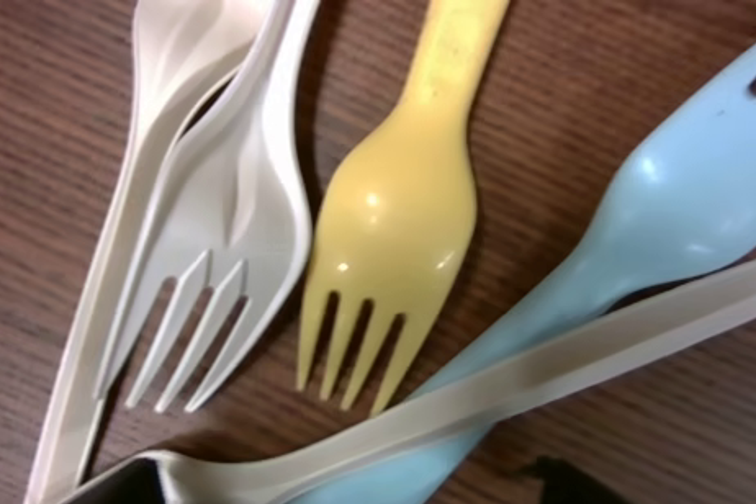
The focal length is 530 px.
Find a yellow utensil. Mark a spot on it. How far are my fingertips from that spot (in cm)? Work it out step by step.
Where the fingertips would meet: pixel (349, 484), depth ≈ 9.5 cm
Yellow utensil: pixel (398, 211), depth ≈ 9.1 cm
Forward = object depth − fingertip depth = 9.1 − 9.5 = -0.4 cm
Right of the fingertips ≈ 0.8 cm
Down from the fingertips ≈ -4.8 cm
Distance = √(forward² + right² + down²) = √((-0.4)² + 0.8² + (-4.8)²) = 4.9 cm
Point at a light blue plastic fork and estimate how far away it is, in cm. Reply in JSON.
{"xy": [715, 179], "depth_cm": 9.0}
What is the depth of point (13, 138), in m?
0.107
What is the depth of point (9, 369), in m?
0.114
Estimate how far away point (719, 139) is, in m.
0.089
